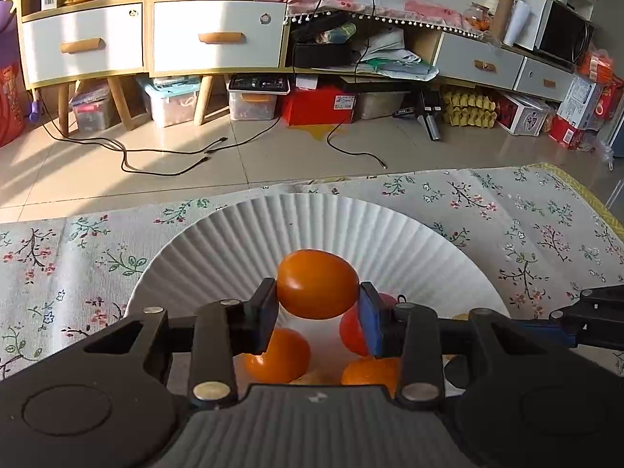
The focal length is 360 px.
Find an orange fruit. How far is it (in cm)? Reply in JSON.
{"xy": [317, 284], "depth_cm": 13.6}
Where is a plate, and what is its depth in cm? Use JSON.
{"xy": [328, 224], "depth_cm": 23.2}
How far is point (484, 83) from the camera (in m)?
1.209
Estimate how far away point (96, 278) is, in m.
0.196
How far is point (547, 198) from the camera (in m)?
0.369
